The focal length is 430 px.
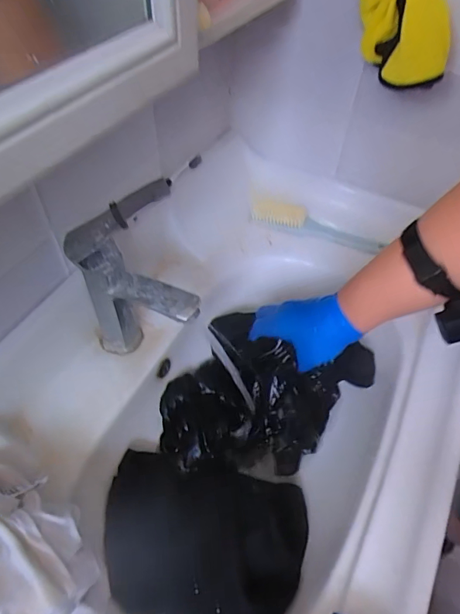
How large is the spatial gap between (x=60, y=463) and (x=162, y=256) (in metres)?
0.34

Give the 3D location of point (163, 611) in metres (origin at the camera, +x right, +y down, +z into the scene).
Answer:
(-0.065, 0.296, 0.420)

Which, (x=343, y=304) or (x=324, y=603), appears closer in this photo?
(x=324, y=603)

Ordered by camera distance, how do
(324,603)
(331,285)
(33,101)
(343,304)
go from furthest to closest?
(331,285)
(343,304)
(324,603)
(33,101)

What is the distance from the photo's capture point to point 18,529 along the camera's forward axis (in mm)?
350

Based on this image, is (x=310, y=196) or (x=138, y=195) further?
(x=310, y=196)

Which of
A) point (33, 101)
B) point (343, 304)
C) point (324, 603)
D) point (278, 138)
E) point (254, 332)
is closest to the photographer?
point (33, 101)

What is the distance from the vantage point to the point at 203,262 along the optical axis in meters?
0.68

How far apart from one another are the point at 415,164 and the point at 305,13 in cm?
27.8

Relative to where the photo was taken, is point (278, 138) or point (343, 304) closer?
point (343, 304)

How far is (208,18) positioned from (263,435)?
1.590 feet

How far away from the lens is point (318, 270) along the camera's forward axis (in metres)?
0.70

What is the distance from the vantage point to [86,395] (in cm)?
53.2

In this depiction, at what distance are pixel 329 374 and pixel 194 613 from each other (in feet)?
1.02

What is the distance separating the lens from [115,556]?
449mm

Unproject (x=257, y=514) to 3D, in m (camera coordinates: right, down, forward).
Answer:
(0.032, 0.246, 0.511)

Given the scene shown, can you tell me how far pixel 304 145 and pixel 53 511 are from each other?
74.5cm

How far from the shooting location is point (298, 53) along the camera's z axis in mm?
692

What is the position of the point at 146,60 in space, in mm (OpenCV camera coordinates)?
(-59, -173, 303)

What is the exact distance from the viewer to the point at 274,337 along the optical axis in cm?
55.6

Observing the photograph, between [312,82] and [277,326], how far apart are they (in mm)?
465

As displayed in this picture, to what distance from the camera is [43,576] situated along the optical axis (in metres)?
0.34

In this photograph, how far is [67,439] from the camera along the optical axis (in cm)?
49.5
